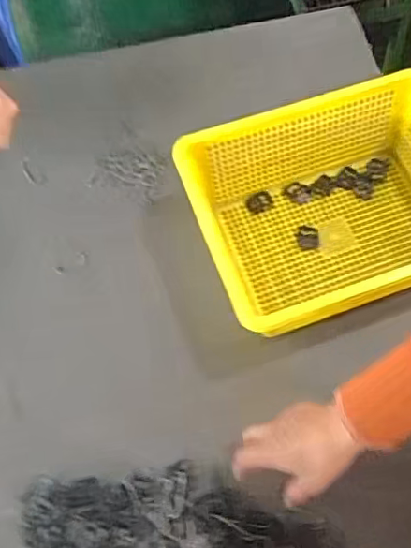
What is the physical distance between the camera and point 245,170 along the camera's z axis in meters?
0.66

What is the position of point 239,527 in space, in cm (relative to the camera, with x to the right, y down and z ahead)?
(3.3, 24.5, 48.9)

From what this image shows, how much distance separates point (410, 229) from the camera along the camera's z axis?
0.63 metres

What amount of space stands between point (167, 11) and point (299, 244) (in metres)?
1.47

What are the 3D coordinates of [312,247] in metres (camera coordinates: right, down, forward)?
(0.130, -0.029, 0.638)

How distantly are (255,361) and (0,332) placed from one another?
0.28 m

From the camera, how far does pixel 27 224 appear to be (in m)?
0.67

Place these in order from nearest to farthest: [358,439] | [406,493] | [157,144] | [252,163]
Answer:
[358,439], [406,493], [252,163], [157,144]

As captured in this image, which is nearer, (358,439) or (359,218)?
(358,439)

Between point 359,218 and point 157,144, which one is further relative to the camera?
point 157,144

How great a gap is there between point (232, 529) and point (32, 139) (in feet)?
1.86

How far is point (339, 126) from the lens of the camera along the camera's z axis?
2.125ft

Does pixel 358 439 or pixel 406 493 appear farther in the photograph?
pixel 406 493

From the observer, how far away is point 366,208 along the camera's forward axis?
25.97 inches

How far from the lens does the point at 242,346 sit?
0.59 metres

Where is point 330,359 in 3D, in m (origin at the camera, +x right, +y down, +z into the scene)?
(0.137, 0.094, 0.562)

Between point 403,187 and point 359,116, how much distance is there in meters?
0.10

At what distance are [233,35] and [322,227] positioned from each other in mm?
352

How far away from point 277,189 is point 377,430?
372 mm

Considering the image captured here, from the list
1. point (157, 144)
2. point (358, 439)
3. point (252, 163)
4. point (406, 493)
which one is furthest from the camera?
point (157, 144)

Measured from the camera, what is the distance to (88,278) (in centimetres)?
66.5

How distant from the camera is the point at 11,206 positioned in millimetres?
709

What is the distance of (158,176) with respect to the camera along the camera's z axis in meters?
0.72
